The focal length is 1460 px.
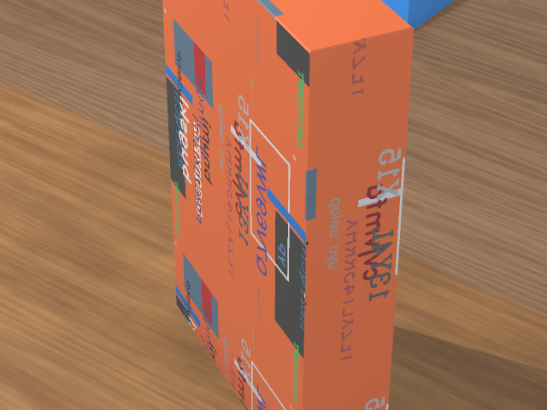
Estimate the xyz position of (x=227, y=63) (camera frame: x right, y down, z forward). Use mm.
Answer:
(-24, -75, 775)

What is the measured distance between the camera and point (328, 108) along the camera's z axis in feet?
2.283

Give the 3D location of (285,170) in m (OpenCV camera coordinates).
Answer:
(0.006, -0.018, 0.739)

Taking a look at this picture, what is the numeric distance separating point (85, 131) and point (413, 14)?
1566 millimetres

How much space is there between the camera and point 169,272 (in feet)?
3.316

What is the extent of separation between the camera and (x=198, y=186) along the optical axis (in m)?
0.873

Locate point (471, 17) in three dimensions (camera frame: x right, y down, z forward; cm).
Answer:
(36.9, -35.0, 271.3)

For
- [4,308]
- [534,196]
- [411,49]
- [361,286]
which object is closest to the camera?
[411,49]

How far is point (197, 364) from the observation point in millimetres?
933

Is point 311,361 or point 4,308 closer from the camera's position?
point 311,361

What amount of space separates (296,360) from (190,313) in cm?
17.6

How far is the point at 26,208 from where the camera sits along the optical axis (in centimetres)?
107.1

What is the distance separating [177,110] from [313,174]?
0.182 meters

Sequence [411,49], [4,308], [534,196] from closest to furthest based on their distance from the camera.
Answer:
[411,49] < [4,308] < [534,196]

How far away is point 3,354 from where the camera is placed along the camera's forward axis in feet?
3.084

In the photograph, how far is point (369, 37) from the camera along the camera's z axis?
68.5 cm

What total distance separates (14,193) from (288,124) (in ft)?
1.377

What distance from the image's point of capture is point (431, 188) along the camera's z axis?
226.3cm

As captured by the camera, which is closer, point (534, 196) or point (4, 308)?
point (4, 308)

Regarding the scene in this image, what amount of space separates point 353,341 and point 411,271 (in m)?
0.227

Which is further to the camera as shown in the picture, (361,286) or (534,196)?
(534,196)

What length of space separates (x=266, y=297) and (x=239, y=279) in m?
0.038

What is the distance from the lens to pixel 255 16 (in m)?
0.722
